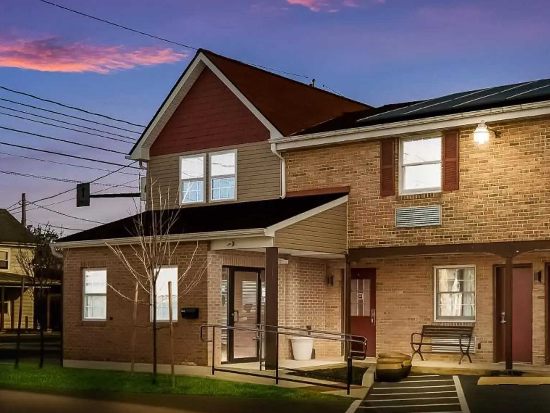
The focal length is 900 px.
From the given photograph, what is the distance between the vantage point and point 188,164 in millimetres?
28148

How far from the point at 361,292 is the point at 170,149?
785 centimetres

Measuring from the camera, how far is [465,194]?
72.0ft

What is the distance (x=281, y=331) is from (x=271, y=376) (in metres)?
1.03

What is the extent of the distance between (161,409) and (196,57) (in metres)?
14.6

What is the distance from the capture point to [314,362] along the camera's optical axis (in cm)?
2362

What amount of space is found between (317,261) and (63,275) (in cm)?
737

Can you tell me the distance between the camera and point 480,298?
22590 millimetres

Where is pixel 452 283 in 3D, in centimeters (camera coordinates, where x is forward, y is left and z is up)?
(2329, -463, -200)

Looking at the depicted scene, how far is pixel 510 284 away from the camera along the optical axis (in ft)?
67.5

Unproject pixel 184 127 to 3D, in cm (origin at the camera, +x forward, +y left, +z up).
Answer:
(2824, 276, 241)

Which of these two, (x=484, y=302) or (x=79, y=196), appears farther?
(x=79, y=196)

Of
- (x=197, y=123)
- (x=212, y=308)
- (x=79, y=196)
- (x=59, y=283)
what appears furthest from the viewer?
(x=59, y=283)

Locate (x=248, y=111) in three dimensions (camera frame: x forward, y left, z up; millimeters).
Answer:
(26583, 748, 2765)

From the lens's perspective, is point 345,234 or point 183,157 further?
point 183,157

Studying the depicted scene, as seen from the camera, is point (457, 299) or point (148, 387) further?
point (457, 299)

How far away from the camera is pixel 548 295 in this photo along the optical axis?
21673 millimetres

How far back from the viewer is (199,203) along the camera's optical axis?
1083 inches

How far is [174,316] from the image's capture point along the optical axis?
22995 mm

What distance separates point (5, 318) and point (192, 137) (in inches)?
1207

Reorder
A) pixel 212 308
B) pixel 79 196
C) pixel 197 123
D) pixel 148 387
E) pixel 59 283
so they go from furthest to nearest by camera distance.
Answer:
pixel 59 283 > pixel 79 196 > pixel 197 123 > pixel 212 308 > pixel 148 387

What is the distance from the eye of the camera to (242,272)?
23.9 m

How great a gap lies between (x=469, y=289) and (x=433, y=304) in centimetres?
105
